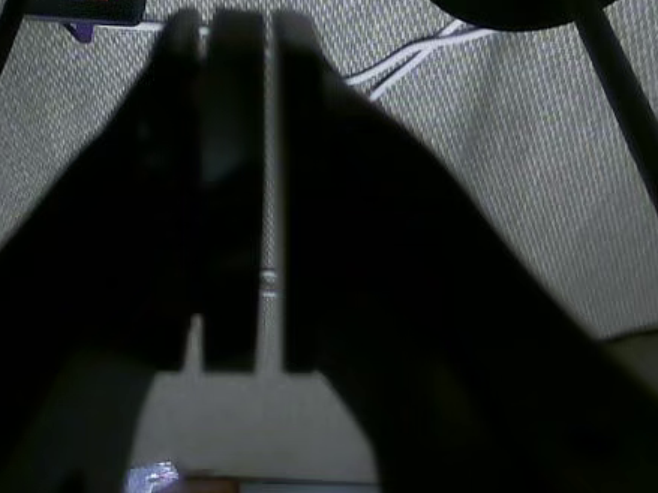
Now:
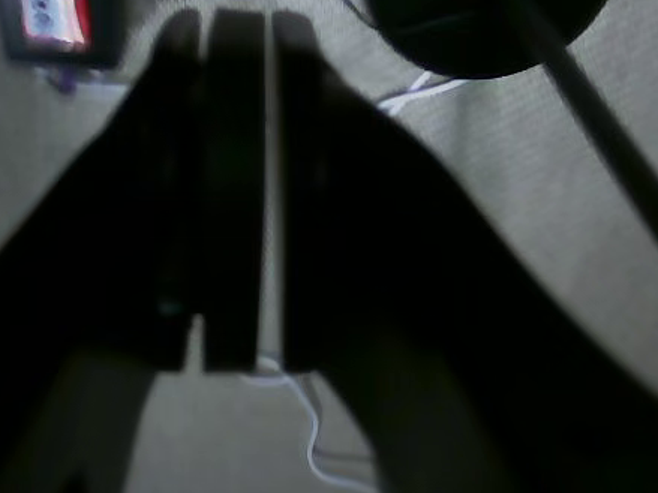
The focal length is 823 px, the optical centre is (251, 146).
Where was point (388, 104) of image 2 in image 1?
[416, 52]
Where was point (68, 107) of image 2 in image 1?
[87, 44]
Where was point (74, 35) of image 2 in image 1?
out of view
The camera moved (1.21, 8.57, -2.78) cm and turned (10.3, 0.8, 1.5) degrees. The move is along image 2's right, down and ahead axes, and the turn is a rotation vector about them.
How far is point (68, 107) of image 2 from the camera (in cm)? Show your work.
Match in image 1: (87, 44)
Lens distortion: small
With the camera's turn undone = (87, 44) rotated by (-10.3, -0.8, -1.5) degrees = (75, 197)
Disparity in y = 197 - 107 = 90 px
Pixels from centre = 197 - 146 = 51 px
Depth = (focal length × move down - pixels from centre × move ahead) / disparity = (823 × 8.57 - 51 × (-2.78)) / 90 = (7053.11 - (-141.78)) / 90 = 7194.89 / 90 = 79.9 cm
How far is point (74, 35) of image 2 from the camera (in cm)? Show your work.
Match in image 1: out of view, so can't triangulate
Estimated depth ≈ 65.2 cm
